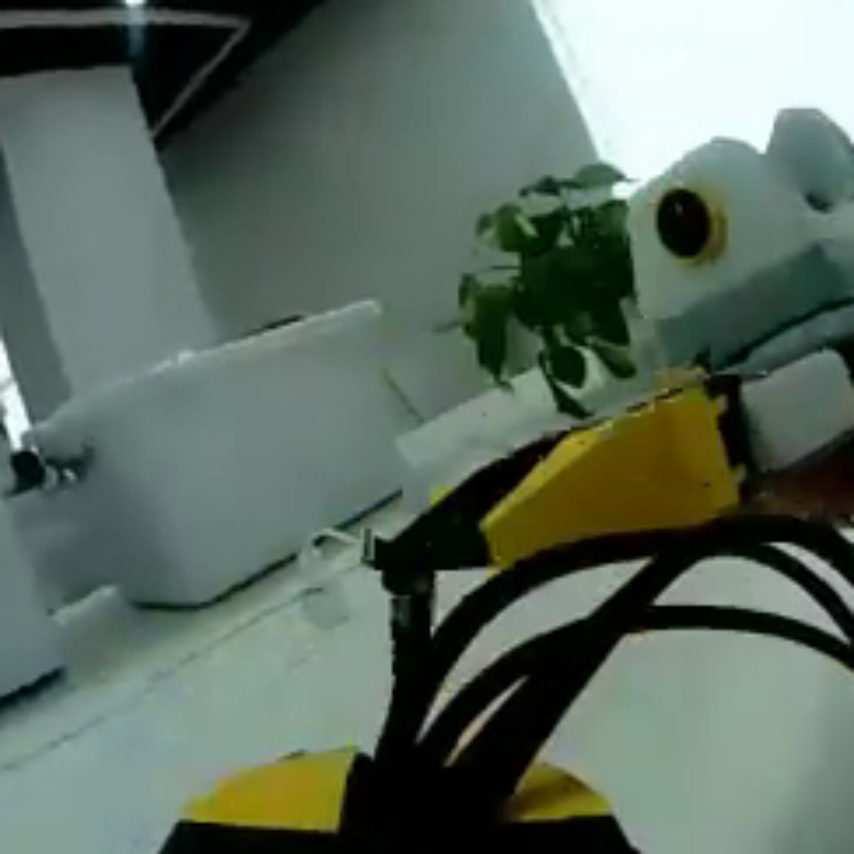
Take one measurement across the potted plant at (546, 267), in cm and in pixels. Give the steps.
True size ≈ 29.8 cm
Opposite edges: (546, 180), (546, 379)
Apparent size = 379 − 180 = 199 px
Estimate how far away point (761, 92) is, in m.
2.11
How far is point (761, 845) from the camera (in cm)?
18.1
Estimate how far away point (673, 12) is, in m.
2.22
